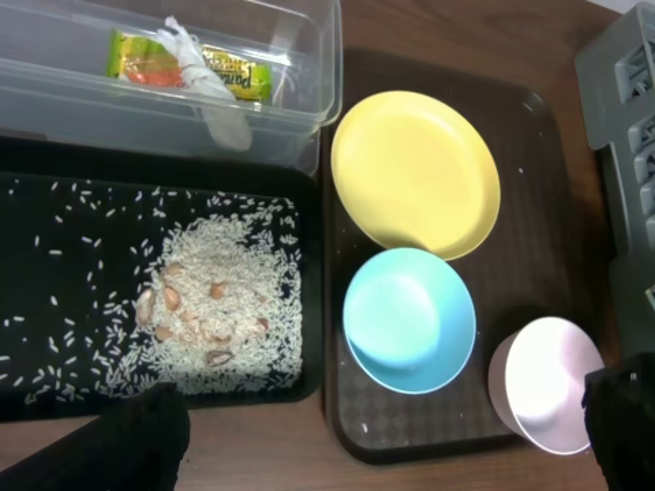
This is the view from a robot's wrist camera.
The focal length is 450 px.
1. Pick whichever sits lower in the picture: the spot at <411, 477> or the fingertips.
The spot at <411, 477>.
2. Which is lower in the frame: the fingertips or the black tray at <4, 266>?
The fingertips.
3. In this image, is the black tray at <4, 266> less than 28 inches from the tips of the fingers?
Yep.
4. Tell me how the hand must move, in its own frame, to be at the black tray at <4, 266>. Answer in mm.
266 millimetres left; 77 millimetres down; 199 millimetres forward.
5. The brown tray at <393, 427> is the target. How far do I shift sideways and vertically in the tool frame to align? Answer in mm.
9 millimetres right; 234 millimetres down.
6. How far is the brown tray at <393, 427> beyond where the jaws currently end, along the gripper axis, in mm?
201 millimetres forward.
